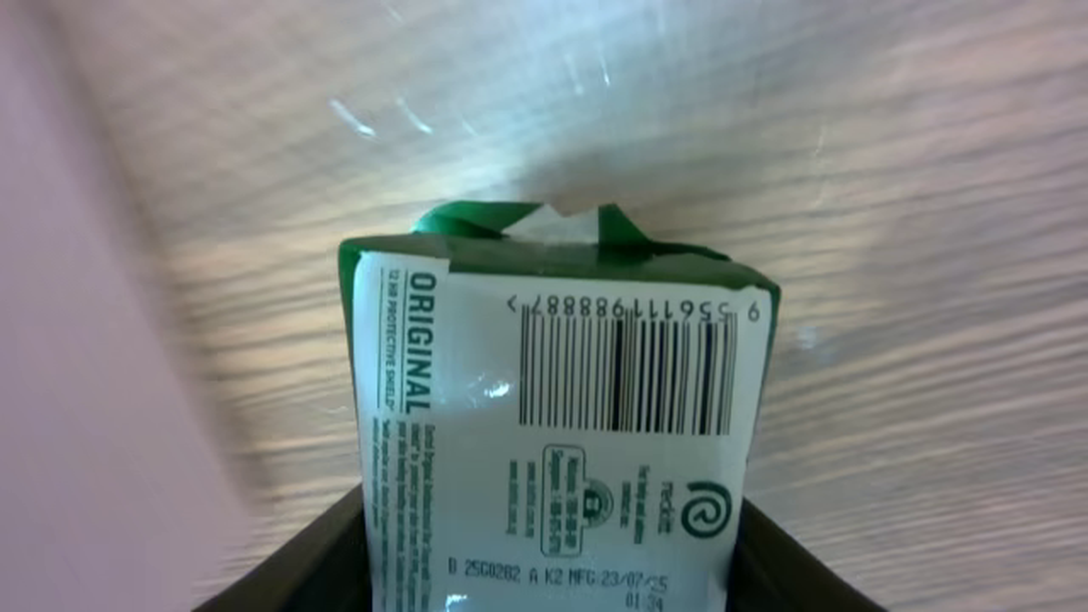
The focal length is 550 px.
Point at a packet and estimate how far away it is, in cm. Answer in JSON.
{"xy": [561, 339], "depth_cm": 6.9}
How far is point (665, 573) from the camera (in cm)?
7.1
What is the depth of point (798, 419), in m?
0.165
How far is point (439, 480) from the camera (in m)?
0.071
